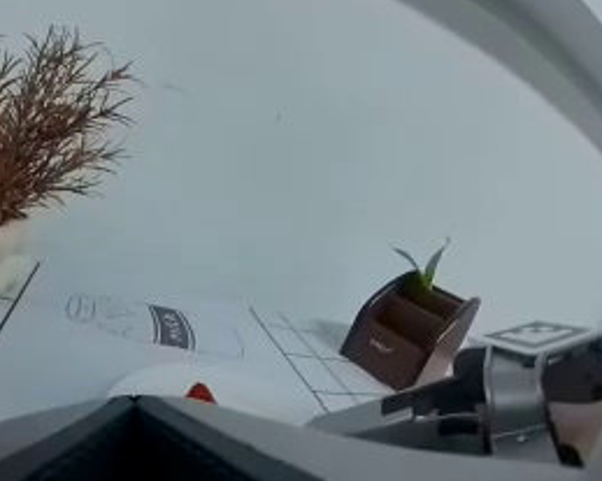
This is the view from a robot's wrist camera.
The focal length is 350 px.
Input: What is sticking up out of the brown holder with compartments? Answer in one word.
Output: Leaves
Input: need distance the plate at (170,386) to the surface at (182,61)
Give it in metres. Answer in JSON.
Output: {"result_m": 0.454}
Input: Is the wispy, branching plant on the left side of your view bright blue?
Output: No, the wispy plant on the left is reddish-brown.
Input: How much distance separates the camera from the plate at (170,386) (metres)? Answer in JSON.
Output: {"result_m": 0.250}
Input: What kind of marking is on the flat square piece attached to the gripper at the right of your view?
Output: It has a blocky, black-and-white square marker pattern.
